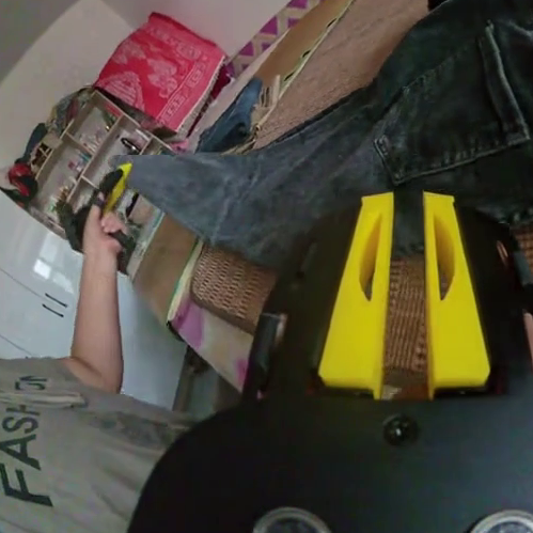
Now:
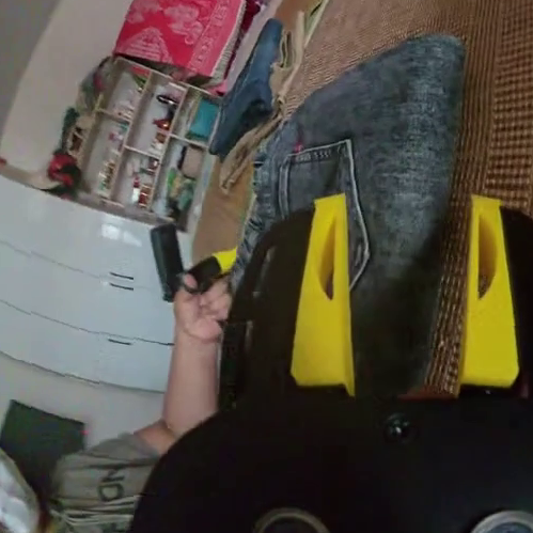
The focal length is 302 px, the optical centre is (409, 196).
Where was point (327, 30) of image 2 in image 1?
[295, 91]
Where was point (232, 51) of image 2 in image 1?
[198, 113]
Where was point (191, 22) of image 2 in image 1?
[168, 78]
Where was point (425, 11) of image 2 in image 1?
[363, 74]
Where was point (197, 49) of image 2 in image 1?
[168, 103]
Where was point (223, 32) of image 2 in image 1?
[194, 94]
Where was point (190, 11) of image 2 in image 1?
[169, 67]
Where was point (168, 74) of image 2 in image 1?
[137, 120]
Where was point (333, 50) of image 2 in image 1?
[299, 102]
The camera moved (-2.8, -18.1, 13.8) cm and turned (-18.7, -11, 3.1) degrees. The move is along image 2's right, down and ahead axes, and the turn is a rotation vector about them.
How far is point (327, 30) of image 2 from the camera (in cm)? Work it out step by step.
Match in image 1: (295, 91)
Lens distortion: too large to triangulate
Estimated depth ≈ 55.3 cm
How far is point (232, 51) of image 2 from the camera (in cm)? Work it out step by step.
Match in image 1: (198, 113)
Lens distortion: too large to triangulate
Estimated depth ≈ 201.3 cm
